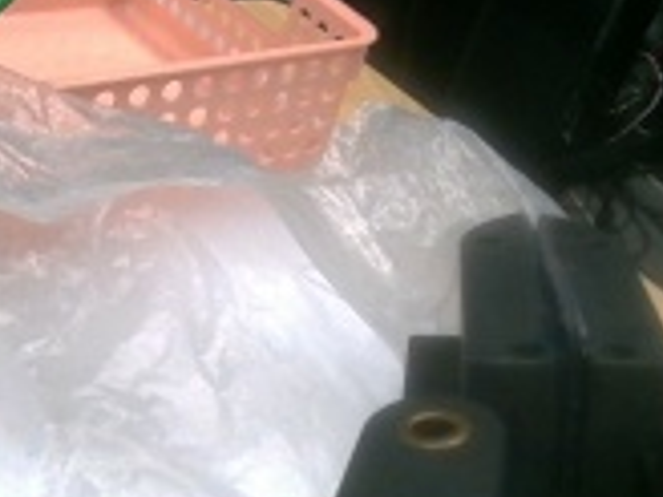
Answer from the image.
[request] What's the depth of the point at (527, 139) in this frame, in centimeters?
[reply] roughly 168.4 centimeters
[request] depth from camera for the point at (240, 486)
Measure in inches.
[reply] roughly 12.0 inches
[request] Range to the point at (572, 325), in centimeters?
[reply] roughly 8.1 centimeters
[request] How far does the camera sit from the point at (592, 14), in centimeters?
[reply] roughly 155.2 centimeters
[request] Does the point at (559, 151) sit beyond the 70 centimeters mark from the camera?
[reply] yes
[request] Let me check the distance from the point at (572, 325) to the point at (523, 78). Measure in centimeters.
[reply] roughly 158.4 centimeters
